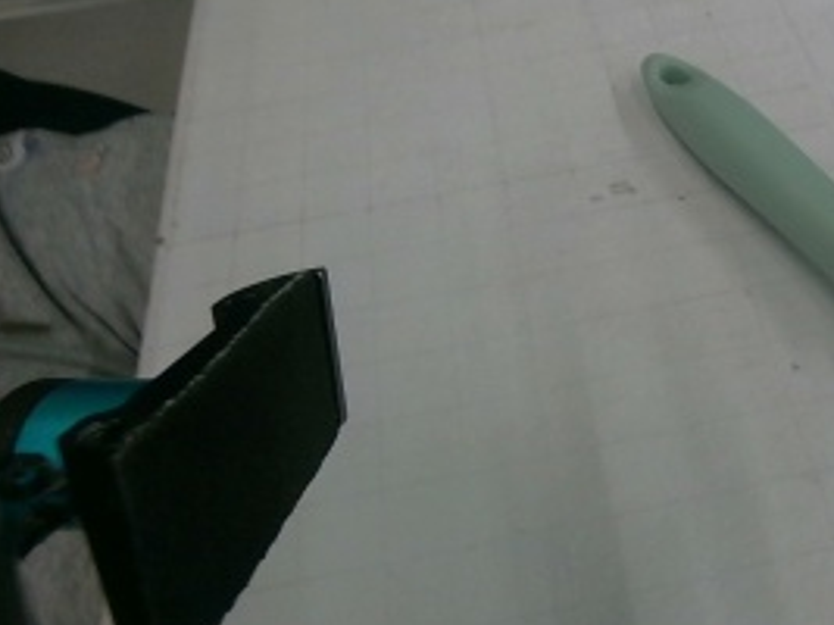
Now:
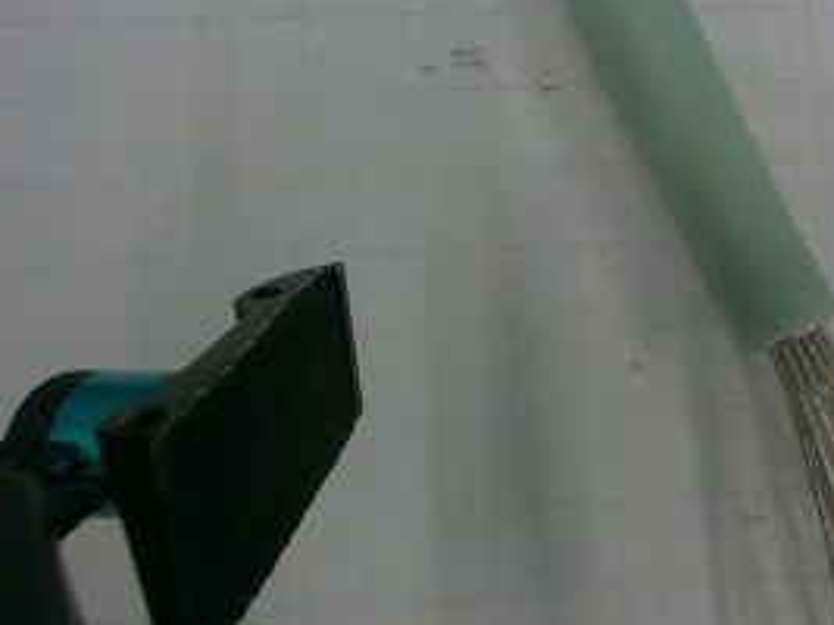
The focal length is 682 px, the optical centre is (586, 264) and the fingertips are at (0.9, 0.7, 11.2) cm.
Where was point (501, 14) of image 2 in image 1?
[637, 159]
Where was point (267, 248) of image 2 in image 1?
[504, 329]
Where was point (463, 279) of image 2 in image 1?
[652, 326]
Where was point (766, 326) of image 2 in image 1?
out of view
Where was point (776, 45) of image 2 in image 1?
[828, 146]
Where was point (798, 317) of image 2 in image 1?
out of view
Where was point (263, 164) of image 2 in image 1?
[493, 275]
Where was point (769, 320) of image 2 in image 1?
out of view
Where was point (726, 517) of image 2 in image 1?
out of view
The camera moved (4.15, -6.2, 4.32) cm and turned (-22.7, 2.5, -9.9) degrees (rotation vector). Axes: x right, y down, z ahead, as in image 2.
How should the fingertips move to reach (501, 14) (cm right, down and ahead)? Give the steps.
Match in image 1: (637, 159)
Lens distortion: small
With the camera's turn undone = (637, 159) rotated by (22.7, -2.5, 9.9) degrees = (658, -141)
Disparity in x = 658 - 501 = 157 px
Pixels from centre = 658 - 586 = 72 px
Depth = (focal length * move right - pixels from centre * move ahead) / disparity = (682 * 4.15 - 72 * 4.32) / 157 = (2830.3 - 311.04) / 157 = 2519.26 / 157 = 16.0 cm
Right of the camera = (x - centre x) * depth / focal length = (501 - 586) * 16.0 / 682 = -2.0 cm
Down from the camera = (y - centre y) * depth / focal length = (14 - 264) * 16.0 / 682 = -5.9 cm
Offset = (right, down, depth) - fingertips = (-2.0, -5.9, 16.0) - (0.9, 0.7, 11.2) = (-2.9, -6.6, 4.8) cm
Between the fingers? no
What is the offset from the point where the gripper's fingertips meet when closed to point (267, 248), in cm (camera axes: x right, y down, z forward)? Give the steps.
Match in image 1: (504, 329)
Lens distortion: small
With the camera's turn undone = (504, 329) rotated by (22.7, -2.5, 9.9) degrees = (483, 34)
Disparity in x = 483 - 267 = 216 px
Pixels from centre = 483 - 586 = -103 px
Depth = (focal length * move right - pixels from centre * move ahead) / disparity = (682 * 4.15 - (-103) * 4.32) / 216 = (2830.3 - (-444.96)) / 216 = 3275.26 / 216 = 15.2 cm
Right of the camera = (x - centre x) * depth / focal length = (267 - 586) * 15.2 / 682 = -7.1 cm
Down from the camera = (y - centre y) * depth / focal length = (248 - 264) * 15.2 / 682 = -0.4 cm
Offset = (right, down, depth) - fingertips = (-7.1, -0.4, 15.2) - (0.9, 0.7, 11.2) = (-8.0, -1.1, 4.0) cm
Between the fingers? no
